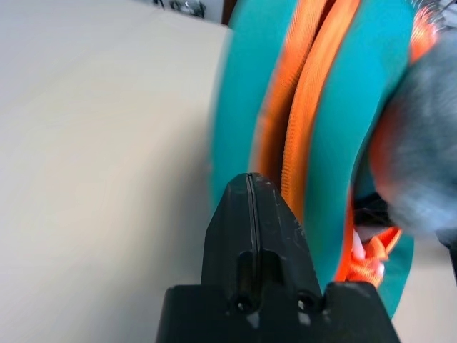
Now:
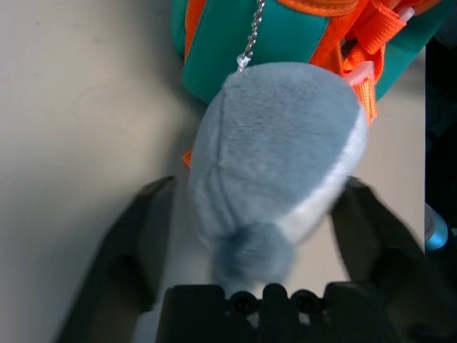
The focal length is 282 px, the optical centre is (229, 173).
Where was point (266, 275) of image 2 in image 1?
out of view
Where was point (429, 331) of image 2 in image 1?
on the gripper
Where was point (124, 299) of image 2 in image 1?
on the gripper
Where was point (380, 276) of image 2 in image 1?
on the gripper
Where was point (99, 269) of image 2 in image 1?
on the gripper
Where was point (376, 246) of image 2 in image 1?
on the gripper
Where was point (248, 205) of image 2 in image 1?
out of view
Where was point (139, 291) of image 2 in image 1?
on the gripper
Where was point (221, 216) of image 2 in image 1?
out of view
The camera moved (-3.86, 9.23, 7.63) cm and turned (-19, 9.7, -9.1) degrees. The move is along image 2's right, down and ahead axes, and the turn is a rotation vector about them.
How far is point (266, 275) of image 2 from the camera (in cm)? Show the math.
Match in image 1: out of view, so can't triangulate
Estimated depth ≈ 9.6 cm
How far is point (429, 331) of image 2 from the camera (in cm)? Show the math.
Match in image 1: it moves with the camera, so can't triangulate
Estimated depth ≈ 6.6 cm
